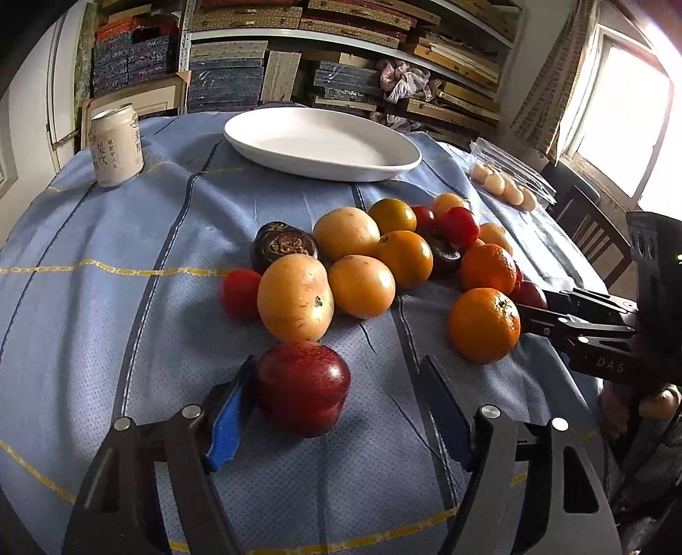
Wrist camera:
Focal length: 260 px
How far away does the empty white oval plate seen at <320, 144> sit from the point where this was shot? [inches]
About 13 in
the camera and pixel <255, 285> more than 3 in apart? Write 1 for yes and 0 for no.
1
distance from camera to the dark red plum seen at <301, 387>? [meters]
About 0.09 m
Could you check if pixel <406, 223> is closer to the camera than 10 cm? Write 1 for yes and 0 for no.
0
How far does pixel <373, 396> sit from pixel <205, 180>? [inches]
About 9 in
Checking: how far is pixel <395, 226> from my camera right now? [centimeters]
About 19 cm
